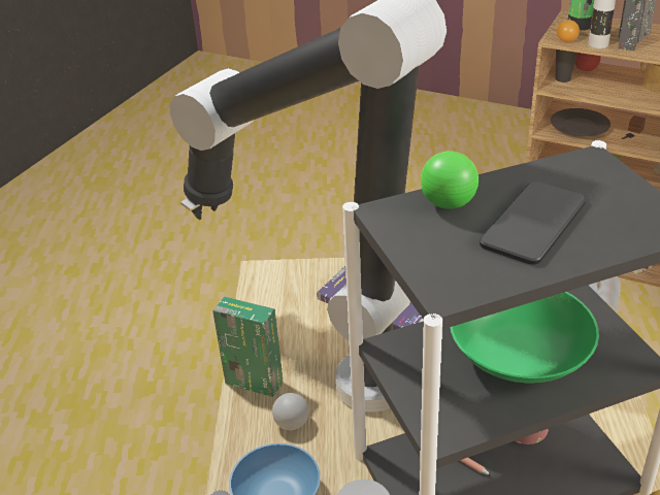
Prompt: What's the camera's distance to the box at <249, 345>?
Response: 4.3 ft or so.

Prompt: What's the camera's distance to the ball at <290, 411>?
Response: 4.2 ft or so.

Prompt: What's the camera's distance to pixel <396, 299>?
Response: 4.1 ft or so.

Prompt: What's the camera's distance to the phone at <532, 223>?
Response: 3.1 ft or so.

Prompt: What's the camera's distance to pixel <378, 467>?
Response: 4.0 ft or so.

Prompt: What's the camera's distance to pixel <348, 403>?
Response: 4.4 ft or so.

Prompt: What's the spatial distance between the box at <249, 345> and the ball at <290, 411>?
Response: Somewhere around 0.4 ft.

